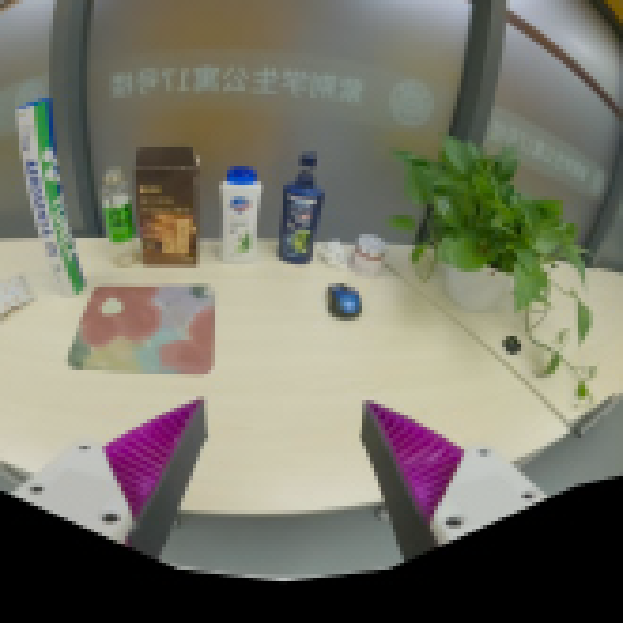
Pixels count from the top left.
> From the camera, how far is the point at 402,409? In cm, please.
49.0 centimetres
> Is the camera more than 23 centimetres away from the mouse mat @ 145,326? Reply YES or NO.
YES
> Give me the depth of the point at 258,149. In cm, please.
70.6 centimetres
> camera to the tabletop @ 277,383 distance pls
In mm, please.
491 millimetres
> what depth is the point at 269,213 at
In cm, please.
83.5 centimetres
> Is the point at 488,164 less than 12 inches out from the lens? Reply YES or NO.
NO
